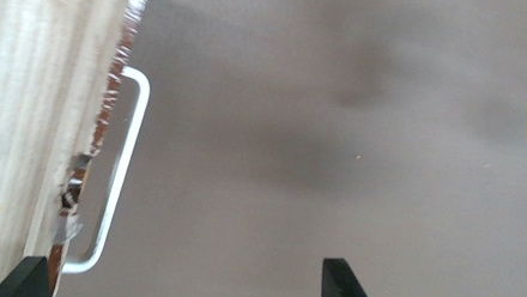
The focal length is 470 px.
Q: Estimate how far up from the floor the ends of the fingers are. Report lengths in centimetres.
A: 34.7 cm.
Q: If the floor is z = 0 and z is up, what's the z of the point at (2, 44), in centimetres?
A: 11.0 cm.
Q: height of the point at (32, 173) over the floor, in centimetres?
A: 11.1 cm.
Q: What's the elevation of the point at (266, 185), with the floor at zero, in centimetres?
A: 0.0 cm.
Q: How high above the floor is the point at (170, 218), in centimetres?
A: 0.0 cm.
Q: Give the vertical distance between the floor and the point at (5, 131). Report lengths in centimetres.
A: 11.0 cm.
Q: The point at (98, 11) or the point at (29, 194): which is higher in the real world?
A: The point at (98, 11).
